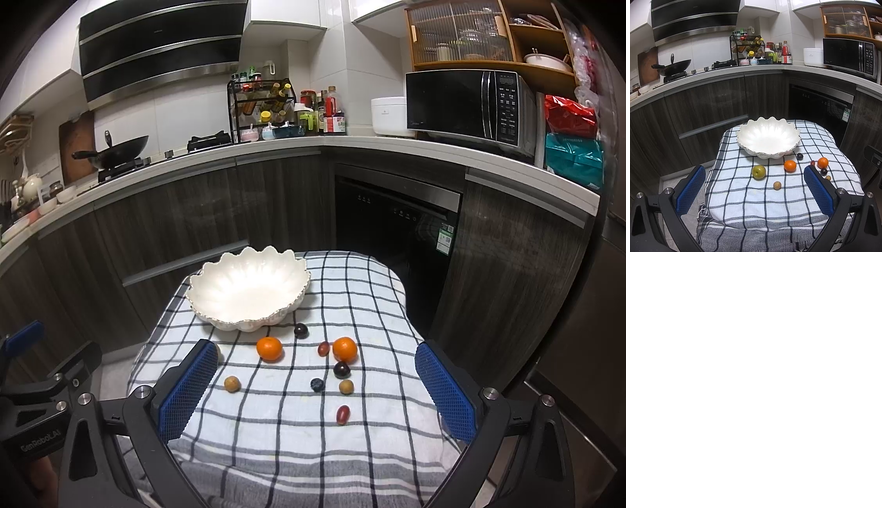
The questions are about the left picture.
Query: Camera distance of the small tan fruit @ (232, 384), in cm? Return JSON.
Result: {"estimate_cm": 33.9}
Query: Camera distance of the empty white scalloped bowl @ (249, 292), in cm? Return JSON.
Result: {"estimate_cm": 57.7}
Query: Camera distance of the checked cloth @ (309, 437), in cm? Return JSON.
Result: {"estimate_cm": 27.4}
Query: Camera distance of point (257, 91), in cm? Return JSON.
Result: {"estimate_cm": 97.0}
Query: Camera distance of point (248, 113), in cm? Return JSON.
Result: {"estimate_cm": 108.8}
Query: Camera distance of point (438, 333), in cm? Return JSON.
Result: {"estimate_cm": 69.0}
